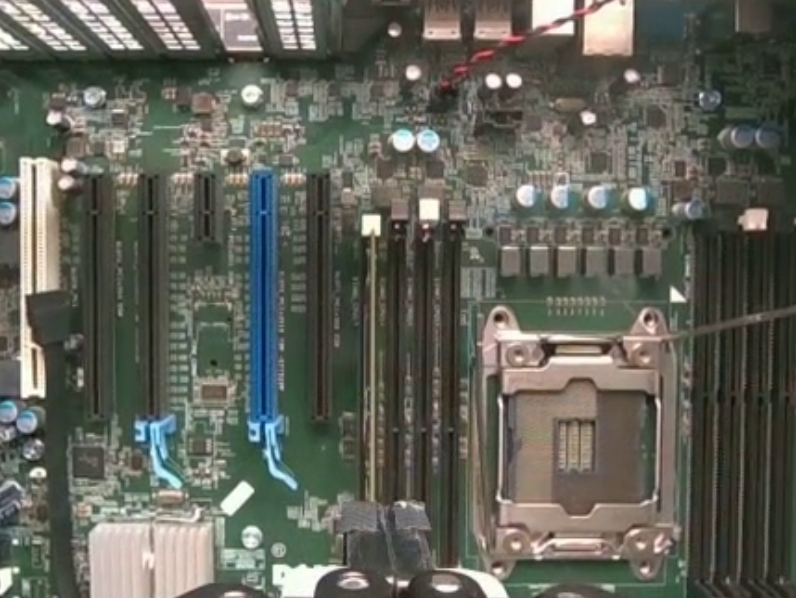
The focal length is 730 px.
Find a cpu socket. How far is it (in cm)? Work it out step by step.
Location: (576, 429)
Edges: (574, 557), (577, 334)
Apparent size = sqrt((577 - 574)^2 + (557 - 334)^2) = 223 px
Actual size: about 8.3 cm
Distance from the camera = focal length * actual size / apparent size = 730 * 8.3 / 223 = 27.2 cm
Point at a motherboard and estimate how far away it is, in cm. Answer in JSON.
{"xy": [353, 281], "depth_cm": 27.3}
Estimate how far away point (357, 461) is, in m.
0.274
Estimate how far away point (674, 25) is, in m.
0.267
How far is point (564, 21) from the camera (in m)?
0.220
